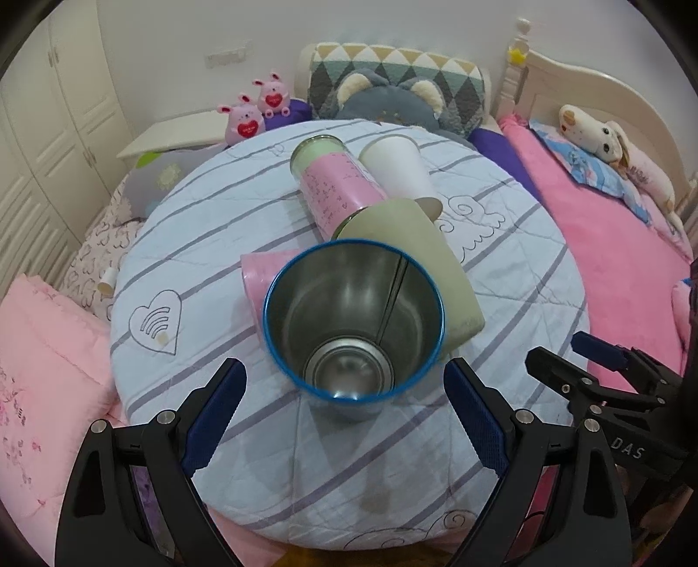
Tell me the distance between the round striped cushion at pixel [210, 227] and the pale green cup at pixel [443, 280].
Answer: approx 24.1 cm
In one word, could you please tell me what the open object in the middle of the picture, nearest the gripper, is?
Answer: Cup
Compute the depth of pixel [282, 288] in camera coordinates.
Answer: Around 10.4 cm.
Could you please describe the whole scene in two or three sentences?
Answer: Several cups in pink, white, pale green and metal with a blue rim are grouped on a round, quilted white surface with grey stripes. Around it is a bedroom-like setting with pink bedding, cushions, soft toys and white cupboards. Black gripper parts with dark blue pads reach in from the bottom and right edges.
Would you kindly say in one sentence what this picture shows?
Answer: A black gripper with dark blue pads is positioned near a group of cups on a round striped surface in a bedroom-like setting.
